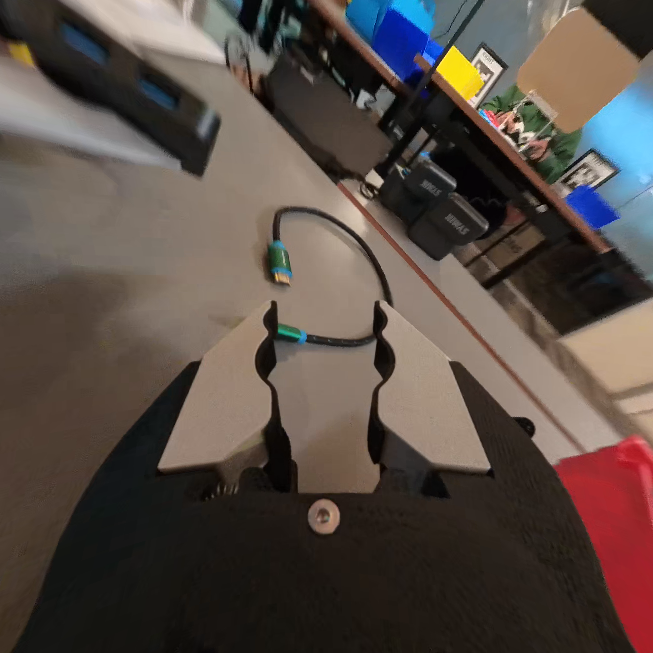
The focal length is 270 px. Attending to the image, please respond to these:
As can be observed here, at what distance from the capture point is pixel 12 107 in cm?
9.8

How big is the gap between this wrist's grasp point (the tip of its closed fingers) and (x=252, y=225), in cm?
13.9

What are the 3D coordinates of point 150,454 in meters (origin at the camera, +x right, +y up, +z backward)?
(-0.041, -0.030, -0.064)

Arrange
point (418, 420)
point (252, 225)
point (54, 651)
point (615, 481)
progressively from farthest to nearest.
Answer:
point (252, 225), point (615, 481), point (418, 420), point (54, 651)

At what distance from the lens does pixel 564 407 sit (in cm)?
42.7

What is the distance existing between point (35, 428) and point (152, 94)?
133 millimetres

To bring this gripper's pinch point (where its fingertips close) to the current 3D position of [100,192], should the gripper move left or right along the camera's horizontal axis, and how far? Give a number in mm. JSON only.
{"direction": "left", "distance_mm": 149}

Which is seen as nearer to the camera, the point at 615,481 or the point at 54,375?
the point at 54,375

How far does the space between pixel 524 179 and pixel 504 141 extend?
19.8cm

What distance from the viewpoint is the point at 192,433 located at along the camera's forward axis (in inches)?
2.72

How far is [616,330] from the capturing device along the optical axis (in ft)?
9.96

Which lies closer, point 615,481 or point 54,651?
point 54,651

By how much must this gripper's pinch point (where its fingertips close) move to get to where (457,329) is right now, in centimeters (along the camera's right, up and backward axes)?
(17.5, -1.7, -21.0)

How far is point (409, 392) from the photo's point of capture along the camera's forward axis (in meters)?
0.08

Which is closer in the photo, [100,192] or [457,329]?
[100,192]

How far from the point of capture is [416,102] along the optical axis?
130.7 cm

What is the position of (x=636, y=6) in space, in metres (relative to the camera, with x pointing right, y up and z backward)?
(0.976, 1.006, -0.863)

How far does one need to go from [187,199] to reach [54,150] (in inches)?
3.12

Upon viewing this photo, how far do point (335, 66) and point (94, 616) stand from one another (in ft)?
9.20

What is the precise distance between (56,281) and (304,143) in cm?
42.7

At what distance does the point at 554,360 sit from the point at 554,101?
259.5cm

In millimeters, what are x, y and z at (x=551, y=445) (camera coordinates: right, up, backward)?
(279, -147, -340)

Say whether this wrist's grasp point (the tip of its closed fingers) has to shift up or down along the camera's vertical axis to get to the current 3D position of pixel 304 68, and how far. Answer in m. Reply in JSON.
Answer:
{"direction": "up", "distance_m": 0.424}

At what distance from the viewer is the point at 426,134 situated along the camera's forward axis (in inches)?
127.52

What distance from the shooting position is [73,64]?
8.9 cm

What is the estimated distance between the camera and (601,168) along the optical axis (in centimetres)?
173.1

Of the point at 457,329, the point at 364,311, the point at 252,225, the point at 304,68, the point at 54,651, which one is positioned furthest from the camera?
the point at 304,68
